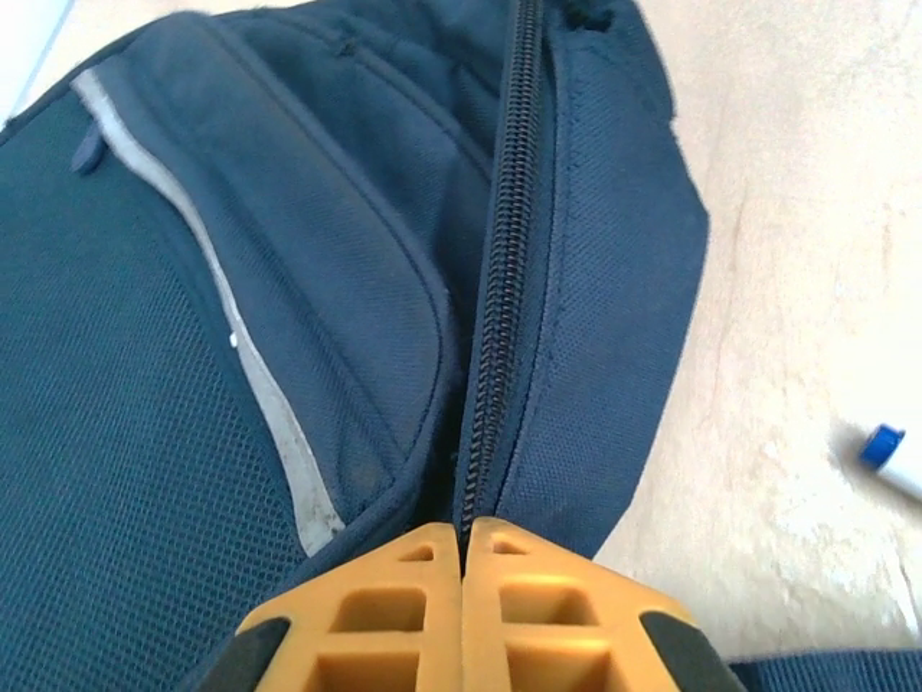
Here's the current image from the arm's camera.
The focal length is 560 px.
1. Would the bag at 216,361 need to move right or left in this photo to end up aligned with the gripper?
right
2. Which way must the bag at 216,361 move to reach the blue marker cap at 882,447, left or right?
right
3. Moving 100 millimeters along the pointing direction, do the gripper's fingertips overshoot the bag at 216,361?
yep
